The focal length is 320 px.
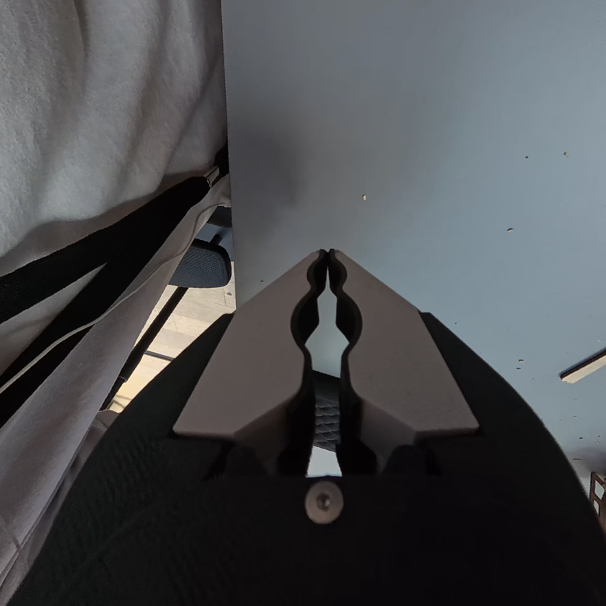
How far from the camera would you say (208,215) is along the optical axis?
219mm

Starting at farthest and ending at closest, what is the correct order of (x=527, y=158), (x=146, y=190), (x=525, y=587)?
(x=146, y=190)
(x=527, y=158)
(x=525, y=587)

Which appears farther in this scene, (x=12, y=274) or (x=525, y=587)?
(x=12, y=274)

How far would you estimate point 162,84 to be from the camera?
155 mm

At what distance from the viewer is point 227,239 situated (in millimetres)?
788

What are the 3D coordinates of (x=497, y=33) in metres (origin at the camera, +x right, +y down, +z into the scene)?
(0.071, -0.099, 0.103)

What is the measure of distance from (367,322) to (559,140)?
0.118m

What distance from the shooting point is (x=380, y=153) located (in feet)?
0.477

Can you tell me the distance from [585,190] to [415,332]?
0.120 meters

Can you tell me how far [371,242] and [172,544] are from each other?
161 mm

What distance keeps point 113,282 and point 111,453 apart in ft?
0.398

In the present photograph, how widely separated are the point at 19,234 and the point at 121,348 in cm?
8.7

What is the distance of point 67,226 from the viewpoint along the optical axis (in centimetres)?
15.2

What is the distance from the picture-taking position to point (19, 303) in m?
0.134

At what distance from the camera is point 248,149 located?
16.4cm

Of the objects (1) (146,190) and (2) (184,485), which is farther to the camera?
(1) (146,190)

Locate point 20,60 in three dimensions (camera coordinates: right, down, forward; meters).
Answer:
(-0.096, -0.085, 0.113)

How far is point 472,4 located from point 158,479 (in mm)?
166

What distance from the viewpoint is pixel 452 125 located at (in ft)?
0.418

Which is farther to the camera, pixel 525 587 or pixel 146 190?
pixel 146 190

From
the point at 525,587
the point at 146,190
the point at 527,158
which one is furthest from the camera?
the point at 146,190

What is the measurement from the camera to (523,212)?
0.472 ft

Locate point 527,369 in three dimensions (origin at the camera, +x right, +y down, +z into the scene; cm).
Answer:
(16.2, 4.6, 21.8)
